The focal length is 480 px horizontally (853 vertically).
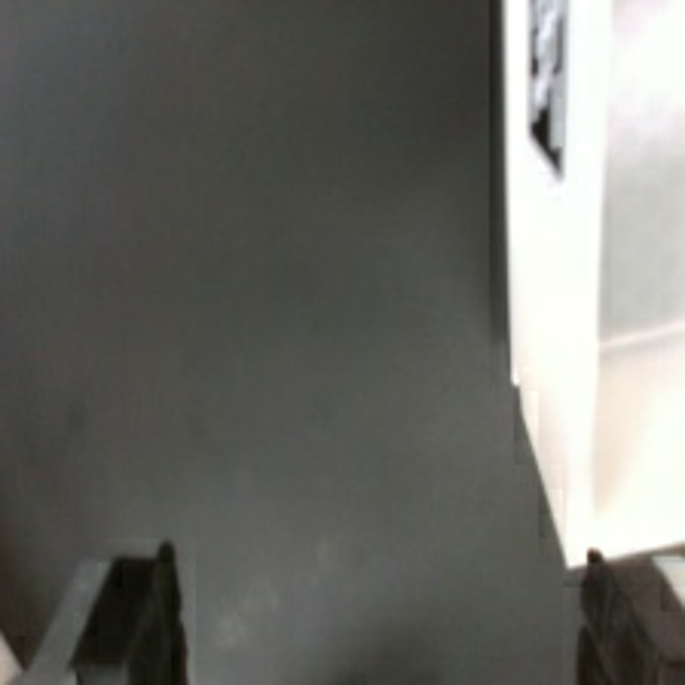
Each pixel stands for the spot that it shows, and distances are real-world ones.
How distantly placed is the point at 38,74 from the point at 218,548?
0.091 metres

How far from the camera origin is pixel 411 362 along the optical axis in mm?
137

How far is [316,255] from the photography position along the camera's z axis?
0.426ft

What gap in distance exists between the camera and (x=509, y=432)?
141 mm

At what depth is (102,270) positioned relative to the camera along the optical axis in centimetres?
13.3

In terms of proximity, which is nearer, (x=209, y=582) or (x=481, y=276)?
(x=481, y=276)

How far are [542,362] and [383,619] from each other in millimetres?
80

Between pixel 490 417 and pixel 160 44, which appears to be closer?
pixel 160 44

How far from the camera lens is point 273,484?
0.149m

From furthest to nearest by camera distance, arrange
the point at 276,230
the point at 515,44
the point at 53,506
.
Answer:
the point at 53,506 → the point at 276,230 → the point at 515,44

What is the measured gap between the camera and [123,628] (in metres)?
0.069

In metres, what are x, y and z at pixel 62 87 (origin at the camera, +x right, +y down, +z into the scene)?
(-0.071, -0.035, 0.121)

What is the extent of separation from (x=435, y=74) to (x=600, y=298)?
55mm

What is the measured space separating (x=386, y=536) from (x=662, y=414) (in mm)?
81

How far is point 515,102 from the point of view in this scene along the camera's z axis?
0.109 m

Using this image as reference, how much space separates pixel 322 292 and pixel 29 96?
79 millimetres

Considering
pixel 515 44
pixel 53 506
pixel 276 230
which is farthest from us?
pixel 53 506

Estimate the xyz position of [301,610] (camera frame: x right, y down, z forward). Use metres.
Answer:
(-0.015, 0.051, 0.161)

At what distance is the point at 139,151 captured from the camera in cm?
12.5

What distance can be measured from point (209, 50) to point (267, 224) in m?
0.028

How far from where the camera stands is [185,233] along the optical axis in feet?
0.426

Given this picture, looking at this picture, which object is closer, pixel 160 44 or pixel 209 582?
pixel 160 44

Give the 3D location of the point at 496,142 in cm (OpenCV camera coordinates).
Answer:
(3.7, -2.7, 12.0)
